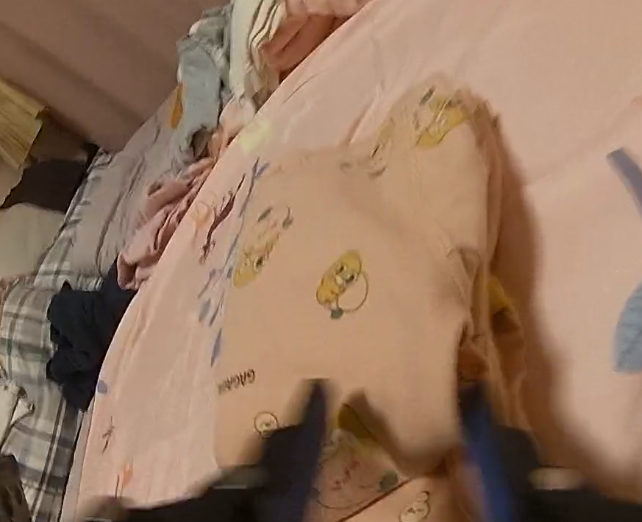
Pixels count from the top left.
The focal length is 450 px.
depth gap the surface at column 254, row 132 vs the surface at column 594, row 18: 412 mm
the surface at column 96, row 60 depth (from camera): 1446 mm
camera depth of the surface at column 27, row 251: 1248 mm
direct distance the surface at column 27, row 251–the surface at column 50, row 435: 740 mm
